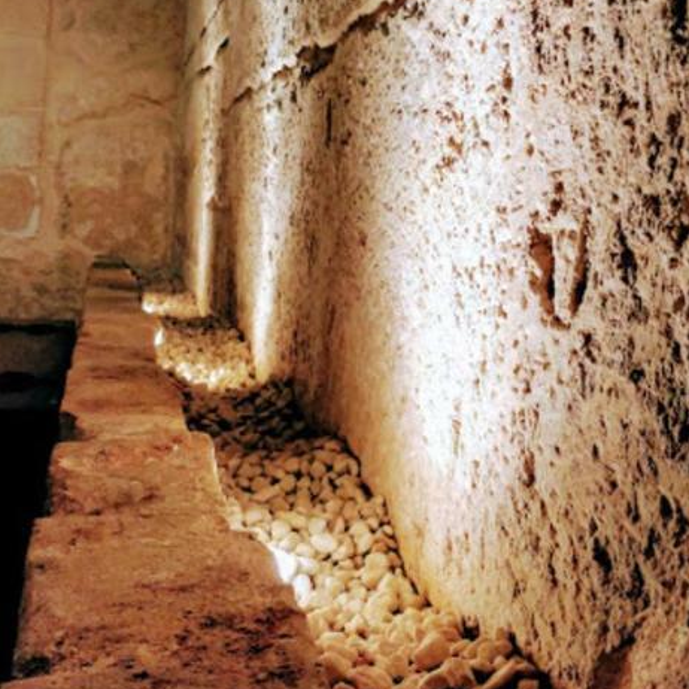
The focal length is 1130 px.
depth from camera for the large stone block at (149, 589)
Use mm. 1036 mm
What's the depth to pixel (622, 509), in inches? 39.6 in
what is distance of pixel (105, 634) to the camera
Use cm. 99.7 cm
